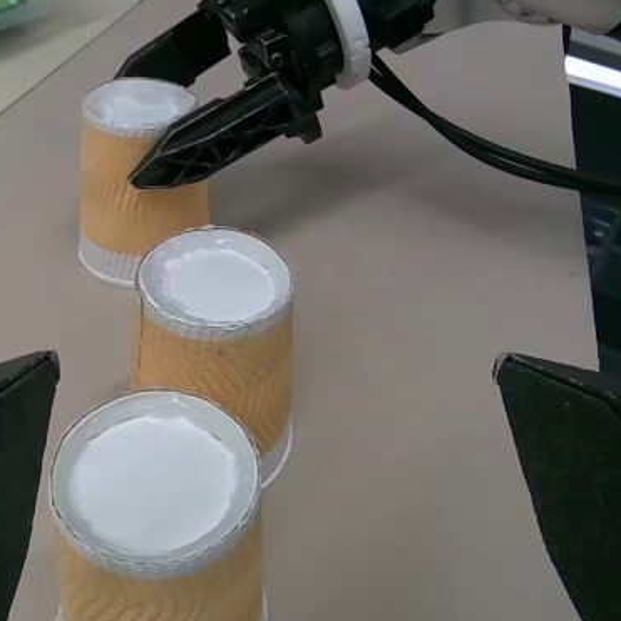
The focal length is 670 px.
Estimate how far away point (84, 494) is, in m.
0.158
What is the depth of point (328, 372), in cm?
29.3
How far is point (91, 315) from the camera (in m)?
0.311
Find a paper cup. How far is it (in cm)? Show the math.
Pixel: (156, 472)
Opposite edges: (57, 562), (261, 552)
Span in the image = √((261 − 57)² + (562 − 552)²) = 204 px
Real span ≈ 5.1 cm
Depth = focal length × real span ÷ span in the image = 670 × 5.1 ÷ 204 = 16.7 cm
